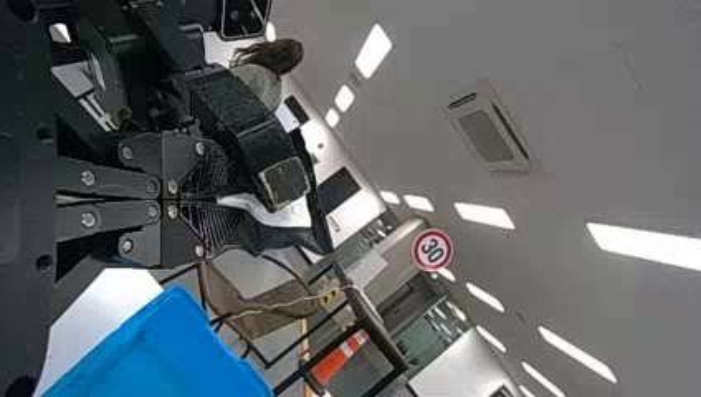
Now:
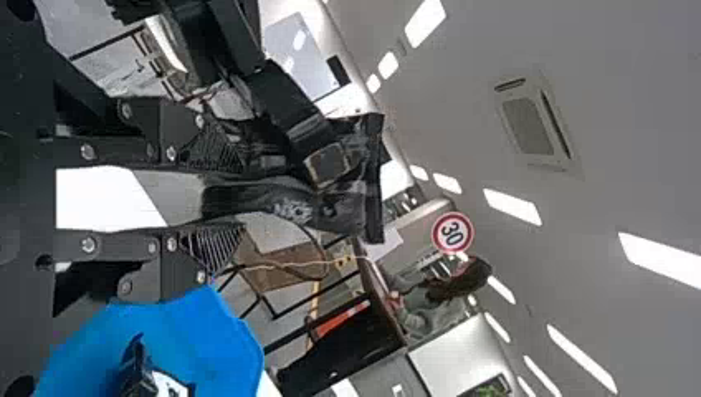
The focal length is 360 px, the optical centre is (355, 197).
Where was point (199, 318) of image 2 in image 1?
[199, 363]
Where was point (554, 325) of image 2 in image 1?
[545, 326]
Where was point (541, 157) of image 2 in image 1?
[503, 164]
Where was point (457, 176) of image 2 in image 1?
[426, 194]
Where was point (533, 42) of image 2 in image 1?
[476, 59]
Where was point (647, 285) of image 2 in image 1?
[622, 269]
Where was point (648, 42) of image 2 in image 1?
[577, 47]
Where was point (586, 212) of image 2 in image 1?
[553, 209]
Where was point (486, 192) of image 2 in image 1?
[457, 206]
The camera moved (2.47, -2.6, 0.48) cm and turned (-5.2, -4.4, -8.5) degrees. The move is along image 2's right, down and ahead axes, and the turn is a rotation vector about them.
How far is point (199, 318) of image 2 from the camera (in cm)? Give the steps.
Same point in image 1: (199, 363)
Lens distortion: small
Without the rotation = (199, 363) rotated by (5.2, 4.4, 8.5) degrees = (216, 300)
Shift in y = 300 − 318 = -18 px
Pixels from centre = 300 − 197 = 103 px
Depth = (focal length × move down − pixels from centre × move ahead) ÷ shift = (360 × (-2.6) − 103 × 0.48) ÷ (-18) = (-936 − 49.44) ÷ (-18) = -985.44 ÷ (-18) = 54.7 cm
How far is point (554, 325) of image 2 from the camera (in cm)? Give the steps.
Same point in image 1: (545, 326)
Lens distortion: small
Without the rotation = (545, 326) rotated by (5.2, 4.4, 8.5) degrees = (556, 323)
Shift in x = 556 − 554 = 2 px, too small to triangulate
Depth by eye ≈ 488.9 cm
